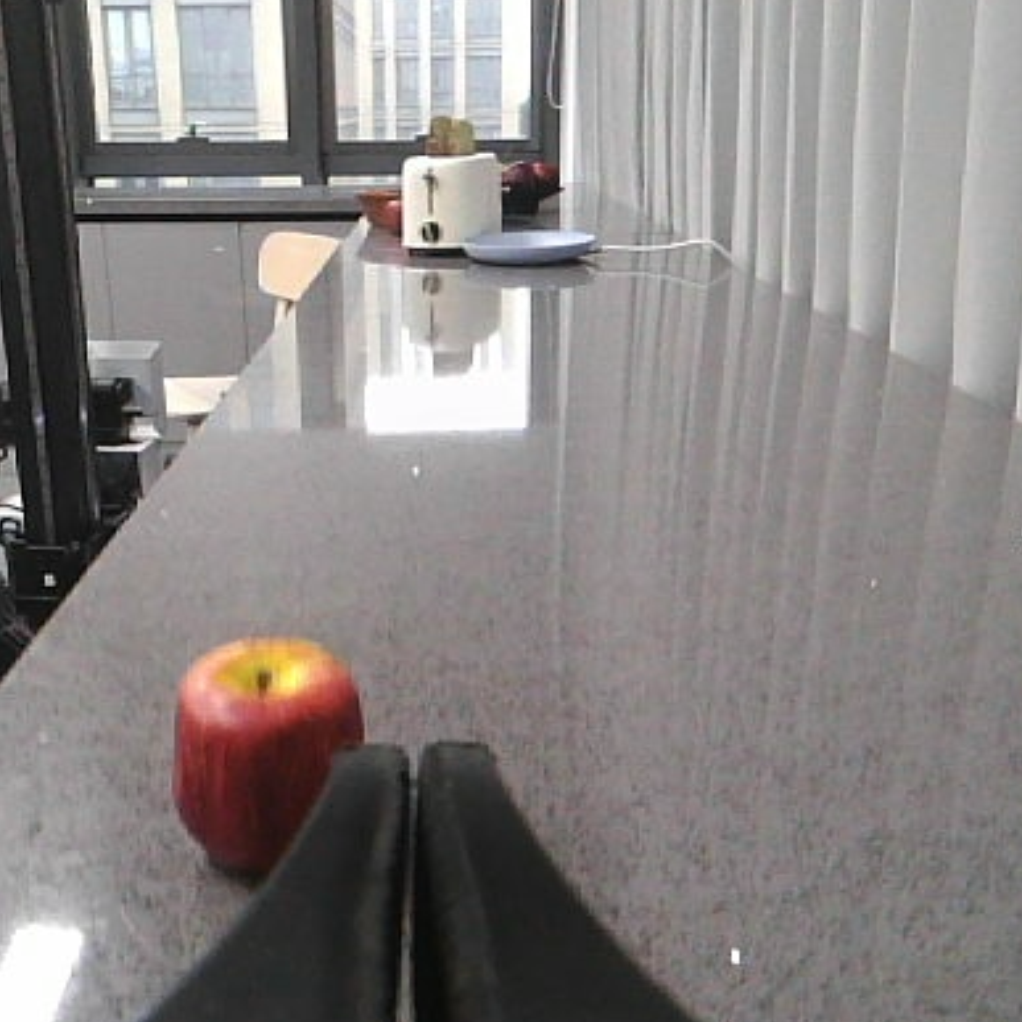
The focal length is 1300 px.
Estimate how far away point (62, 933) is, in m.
0.411
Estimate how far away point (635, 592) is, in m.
0.702
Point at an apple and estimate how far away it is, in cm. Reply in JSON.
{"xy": [268, 706], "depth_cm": 42.2}
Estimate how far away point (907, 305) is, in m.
1.333
